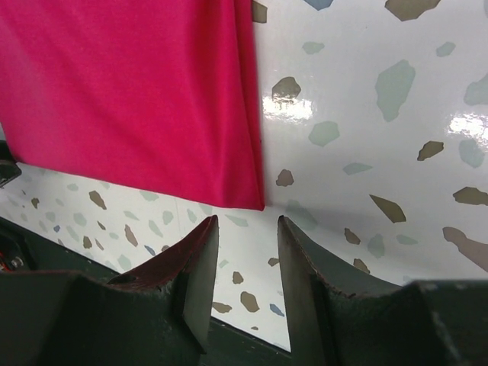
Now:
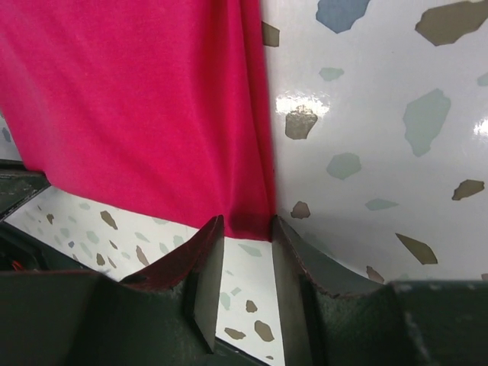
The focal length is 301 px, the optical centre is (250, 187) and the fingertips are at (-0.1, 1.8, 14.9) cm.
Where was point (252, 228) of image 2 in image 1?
[240, 197]
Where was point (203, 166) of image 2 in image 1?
[195, 137]
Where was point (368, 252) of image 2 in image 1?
[346, 215]
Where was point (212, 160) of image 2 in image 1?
[204, 130]
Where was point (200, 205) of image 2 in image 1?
[191, 177]
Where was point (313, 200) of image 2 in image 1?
[297, 168]
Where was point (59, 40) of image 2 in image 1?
[55, 14]
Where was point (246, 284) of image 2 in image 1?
[233, 255]
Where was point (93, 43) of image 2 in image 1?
[89, 18]
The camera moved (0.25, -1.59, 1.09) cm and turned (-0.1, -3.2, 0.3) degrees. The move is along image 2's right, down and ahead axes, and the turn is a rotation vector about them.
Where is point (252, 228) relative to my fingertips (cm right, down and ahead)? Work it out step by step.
Match in image 1: (240, 197)
Lens distortion: small
With the camera's turn undone = (240, 197) rotated by (0.1, 3.2, -0.3) degrees = (257, 196)
Parallax in y = 196 - 228 = -32 px
Pixels from centre = 196 - 187 = 9 px
Depth = (focal length * move down - pixels from centre * move ahead) / parallax = (301 * (-1.59) - 9 * 1.09) / (-32) = (-478.59 - 9.81) / (-32) = -488.4 / (-32) = 15.3 cm
Right of the camera = (x - centre x) * depth / focal length = (252 - 250) * 15.3 / 301 = 0.1 cm
Down from the camera = (y - centre y) * depth / focal length = (228 - 187) * 15.3 / 301 = 2.1 cm
From the fingertips = (right, down, depth) - fingertips = (0.1, 2.1, 15.3) - (-0.1, 1.8, 14.9) = (0.2, 0.3, 0.4) cm
Is that point where the fingertips would close? yes
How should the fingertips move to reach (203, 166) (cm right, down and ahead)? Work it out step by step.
Match in image 1: (195, 137)
Lens distortion: small
With the camera's turn undone = (195, 137) rotated by (0.1, 3.2, -0.3) degrees = (212, 137)
Parallax in y = 137 - 166 = -29 px
Pixels from centre = 137 - 187 = -50 px
Depth = (focal length * move down - pixels from centre * move ahead) / parallax = (301 * (-1.59) - (-50) * 1.09) / (-29) = (-478.59 - (-54.5)) / (-29) = -424.09 / (-29) = 14.6 cm
Right of the camera = (x - centre x) * depth / focal length = (203 - 250) * 14.6 / 301 = -2.3 cm
Down from the camera = (y - centre y) * depth / focal length = (166 - 187) * 14.6 / 301 = -1.0 cm
From the fingertips = (right, down, depth) - fingertips = (-2.3, -1.0, 14.6) - (-0.1, 1.8, 14.9) = (-2.2, -2.8, -0.3) cm
Is that point where the fingertips would close? no
